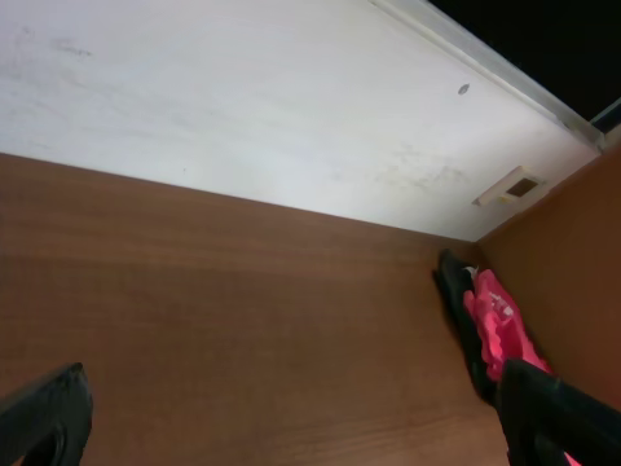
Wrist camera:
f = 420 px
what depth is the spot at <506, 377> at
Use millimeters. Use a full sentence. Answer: The distance between the lens and the spot at <506, 377> is 93 mm.
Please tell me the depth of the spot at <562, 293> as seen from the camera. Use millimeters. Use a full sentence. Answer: The spot at <562, 293> is at a depth of 1036 mm.
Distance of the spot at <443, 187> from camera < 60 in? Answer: yep
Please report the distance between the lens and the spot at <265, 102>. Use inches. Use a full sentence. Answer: In camera coordinates, the spot at <265, 102> has a depth of 22.4 in.
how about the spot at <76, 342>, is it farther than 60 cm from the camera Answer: nope
